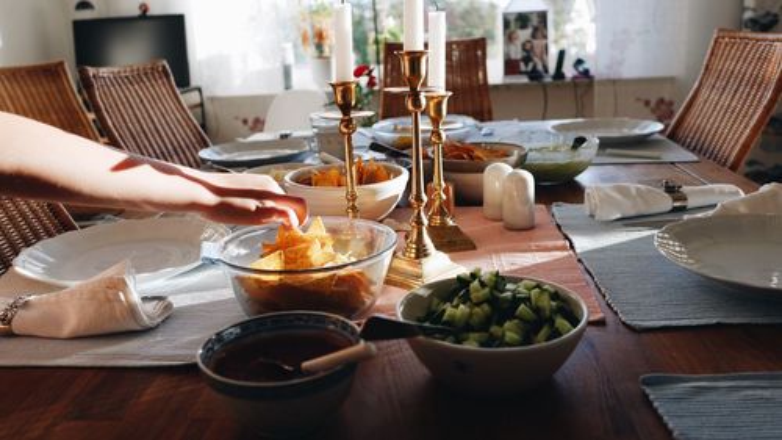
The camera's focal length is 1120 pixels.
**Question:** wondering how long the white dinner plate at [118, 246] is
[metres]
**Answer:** 0.27

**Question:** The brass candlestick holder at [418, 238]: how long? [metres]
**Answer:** 0.27

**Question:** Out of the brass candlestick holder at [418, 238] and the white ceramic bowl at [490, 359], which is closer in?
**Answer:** white ceramic bowl

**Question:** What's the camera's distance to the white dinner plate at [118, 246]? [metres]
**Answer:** 1.46

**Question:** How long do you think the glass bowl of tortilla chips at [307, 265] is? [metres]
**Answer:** 0.19

